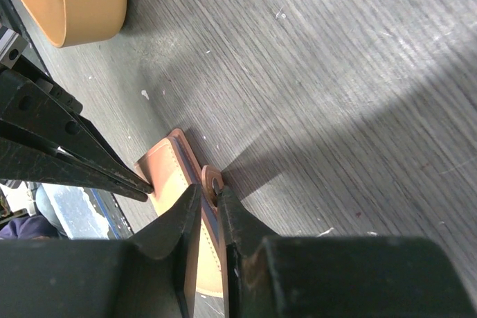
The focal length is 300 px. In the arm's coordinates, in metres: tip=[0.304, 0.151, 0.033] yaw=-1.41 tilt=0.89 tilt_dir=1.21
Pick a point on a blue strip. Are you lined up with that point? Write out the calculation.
Blue strip: pixel (97, 197)
Spot straight below the gripper: (244, 172)
Error right in the picture ≈ -0.278 m
Error up in the picture ≈ -0.168 m
Picture right, in the arm's axes = (cos(yaw), sin(yaw)) = (cos(-1.41), sin(-1.41)) = (0.160, -0.987)
Picture up, in the arm's axes = (-sin(yaw), cos(yaw)) = (0.987, 0.160)
Move = error right × picture right + error up × picture up = -0.278 × (0.160, -0.987) + (-0.168) × (0.987, 0.160) = (-0.210, 0.248) m
Goal = tip + move = (0.304, 0.151) + (-0.210, 0.248) = (0.094, 0.399) m
Distance to move = √((-0.210)² + 0.248²) = 0.325 m
Lined up (within 0.02 m)? 0.325 ≥ 0.02, so no
